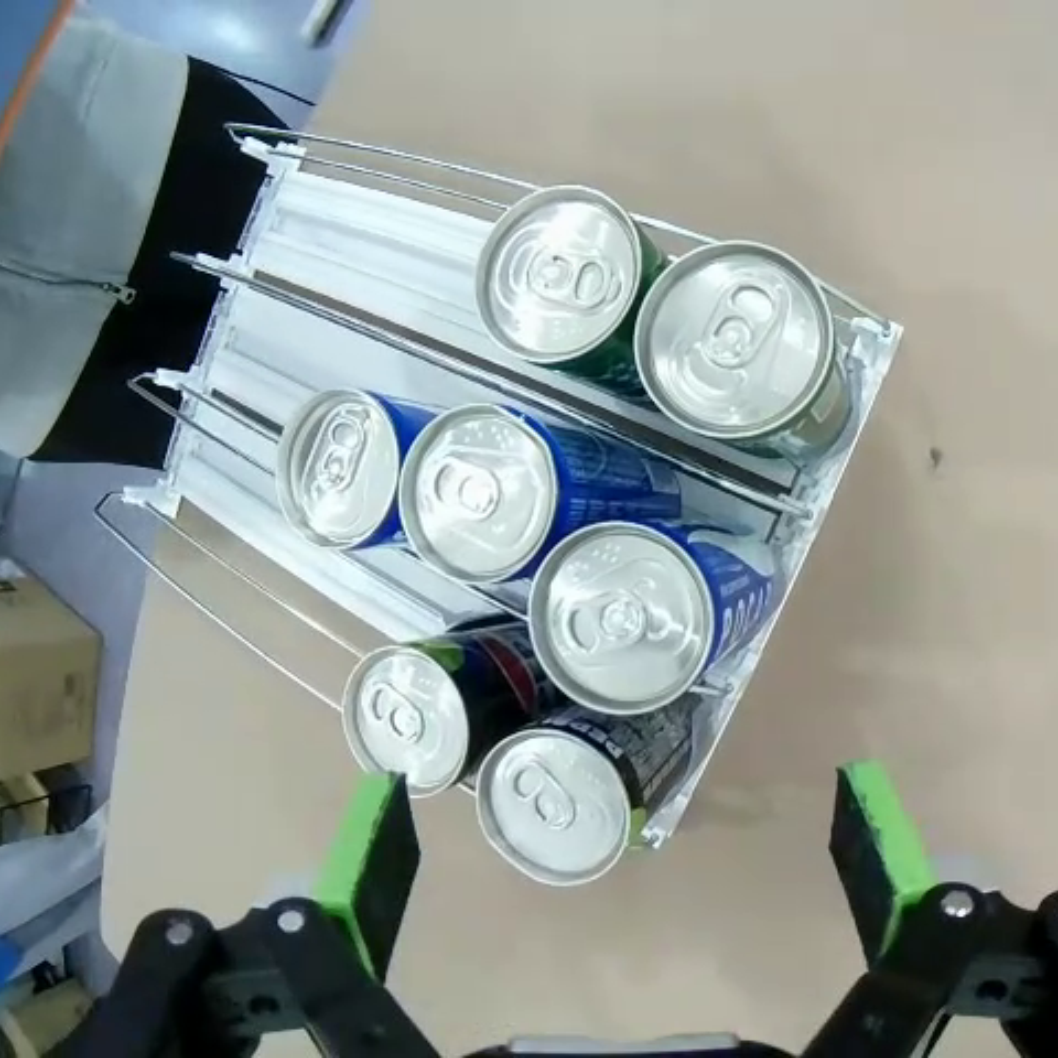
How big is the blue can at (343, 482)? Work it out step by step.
True span ≈ 5.0 cm
Edge pixels: (328, 544), (366, 392)
Span in pixels = sqrt((366 - 328)^2 + (544 - 392)^2) = 157 px
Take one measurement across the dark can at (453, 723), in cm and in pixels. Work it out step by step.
True span ≈ 4.6 cm
Edge pixels: (417, 641), (473, 768)
Span in pixels = sqrt((473 - 417)^2 + (768 - 641)^2) = 139 px
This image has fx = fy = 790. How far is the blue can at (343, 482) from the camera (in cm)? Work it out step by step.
Depth = focal length * true span / span in pixels = 790 * 5.0 / 157 = 25.2 cm
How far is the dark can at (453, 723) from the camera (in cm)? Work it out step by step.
Depth = focal length * true span / span in pixels = 790 * 4.6 / 139 = 26.1 cm
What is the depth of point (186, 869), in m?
0.472
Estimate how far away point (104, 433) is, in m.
0.525
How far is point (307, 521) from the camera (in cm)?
24.8
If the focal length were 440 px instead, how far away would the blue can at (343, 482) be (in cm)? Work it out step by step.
Depth = focal length * true span / span in pixels = 440 * 5.0 / 157 = 14.0 cm
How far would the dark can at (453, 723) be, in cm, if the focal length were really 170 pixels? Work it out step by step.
Depth = focal length * true span / span in pixels = 170 * 4.6 / 139 = 5.6 cm
